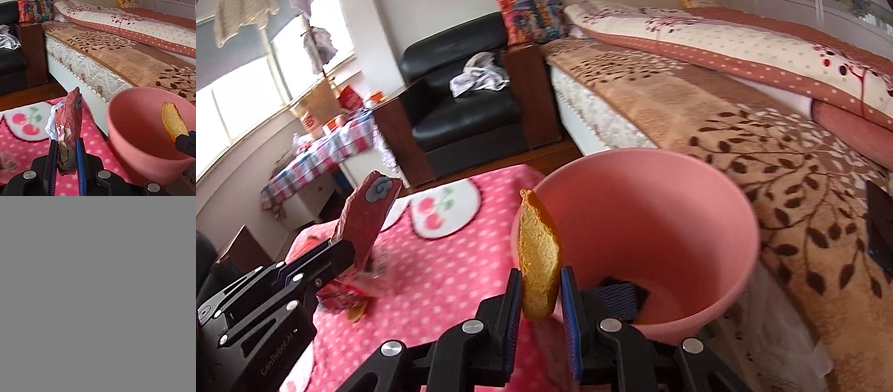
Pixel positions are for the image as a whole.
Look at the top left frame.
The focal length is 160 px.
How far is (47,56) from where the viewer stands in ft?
4.204

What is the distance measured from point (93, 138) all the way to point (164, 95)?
0.219 m

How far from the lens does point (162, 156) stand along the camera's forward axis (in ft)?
1.375

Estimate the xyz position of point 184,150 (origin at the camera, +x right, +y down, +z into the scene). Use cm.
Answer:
(9.5, 5.3, 14.8)

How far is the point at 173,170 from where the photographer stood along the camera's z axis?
0.216 meters

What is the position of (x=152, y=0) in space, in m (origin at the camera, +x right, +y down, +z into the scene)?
(1.062, -1.724, 2.405)

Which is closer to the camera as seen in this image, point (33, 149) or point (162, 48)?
point (33, 149)

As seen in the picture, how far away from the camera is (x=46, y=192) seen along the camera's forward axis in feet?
0.203

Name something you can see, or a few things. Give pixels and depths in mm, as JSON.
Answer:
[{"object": "wrapper", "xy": [70, 123], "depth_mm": 123}]

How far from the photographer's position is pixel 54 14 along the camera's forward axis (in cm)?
151.7

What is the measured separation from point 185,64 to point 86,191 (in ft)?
2.120

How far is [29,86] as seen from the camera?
4.182ft

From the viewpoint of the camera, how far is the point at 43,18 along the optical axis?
4.700 feet

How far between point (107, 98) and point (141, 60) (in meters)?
0.224

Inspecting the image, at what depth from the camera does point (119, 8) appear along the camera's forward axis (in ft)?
6.540

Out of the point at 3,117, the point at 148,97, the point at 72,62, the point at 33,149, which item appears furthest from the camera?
the point at 72,62

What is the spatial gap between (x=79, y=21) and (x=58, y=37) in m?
0.293

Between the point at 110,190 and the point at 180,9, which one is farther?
the point at 180,9
